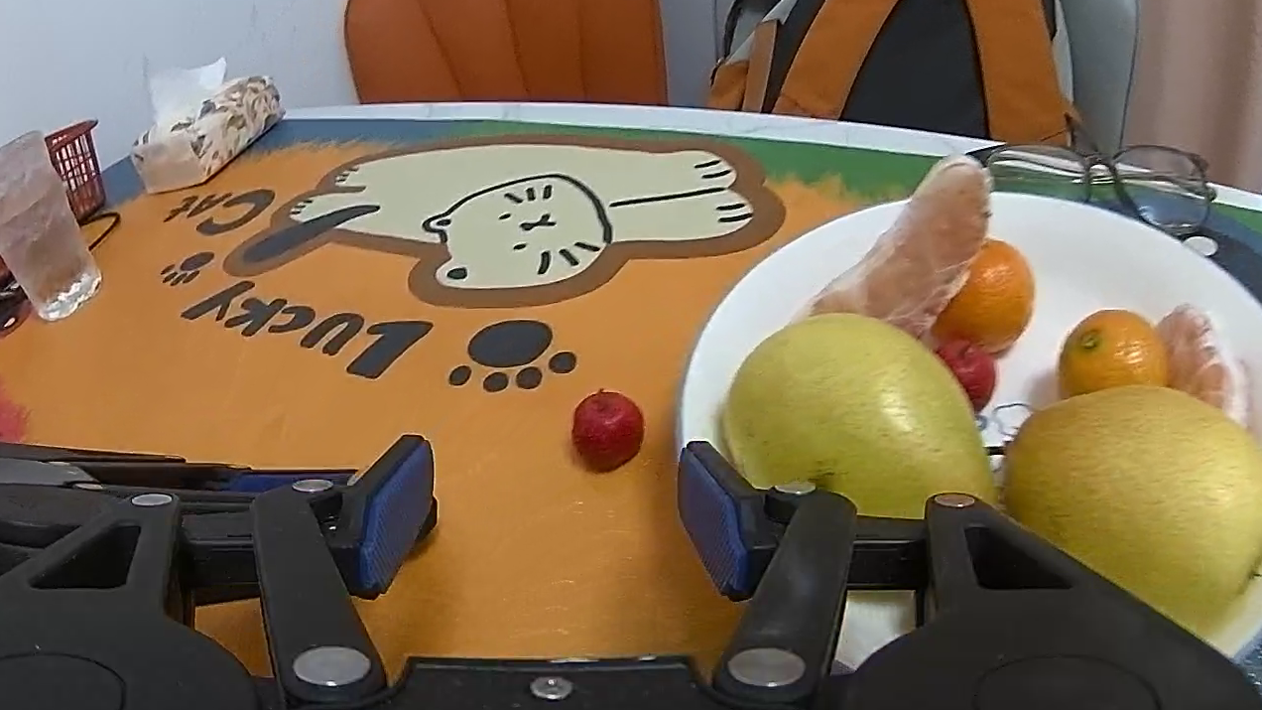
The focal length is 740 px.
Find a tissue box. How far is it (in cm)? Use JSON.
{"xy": [180, 155], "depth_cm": 59.0}
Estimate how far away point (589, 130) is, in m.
0.483
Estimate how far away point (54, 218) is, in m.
0.432
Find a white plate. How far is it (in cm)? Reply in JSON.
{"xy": [1088, 258], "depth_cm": 21.7}
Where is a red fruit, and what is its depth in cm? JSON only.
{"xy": [609, 424], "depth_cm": 23.6}
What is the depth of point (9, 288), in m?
0.543
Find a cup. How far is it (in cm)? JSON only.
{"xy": [14, 191], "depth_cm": 40.4}
